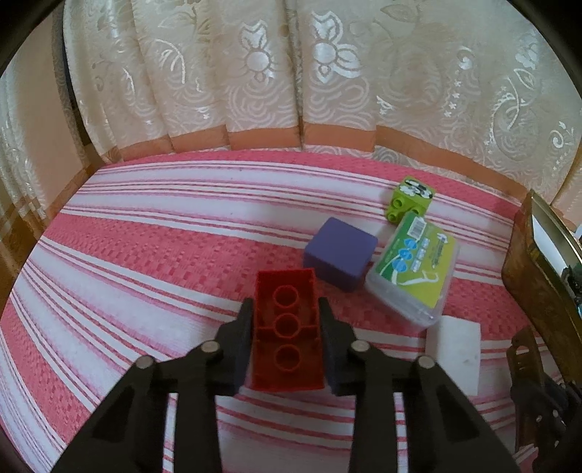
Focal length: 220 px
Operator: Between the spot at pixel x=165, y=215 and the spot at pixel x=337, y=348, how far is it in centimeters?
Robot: ~19.3 cm.
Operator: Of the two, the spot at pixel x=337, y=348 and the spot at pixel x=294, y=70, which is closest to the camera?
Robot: The spot at pixel x=337, y=348.
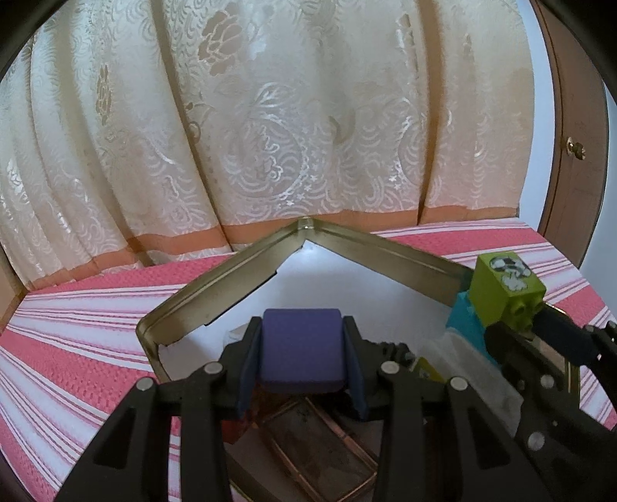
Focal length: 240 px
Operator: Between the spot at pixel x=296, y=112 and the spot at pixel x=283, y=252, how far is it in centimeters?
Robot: ~14.9 cm.
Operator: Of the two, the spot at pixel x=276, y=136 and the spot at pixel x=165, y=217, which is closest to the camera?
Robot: The spot at pixel x=276, y=136.
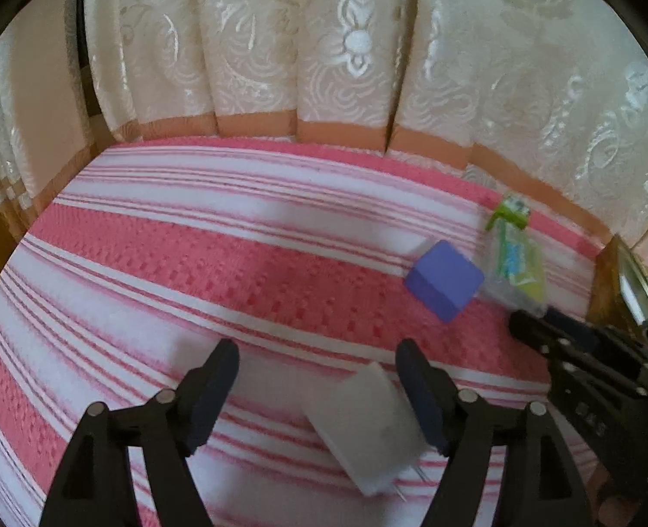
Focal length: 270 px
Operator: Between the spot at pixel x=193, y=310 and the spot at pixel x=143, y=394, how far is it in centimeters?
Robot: ~5.7 cm.
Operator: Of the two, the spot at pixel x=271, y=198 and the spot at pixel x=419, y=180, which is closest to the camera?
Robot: The spot at pixel x=271, y=198.
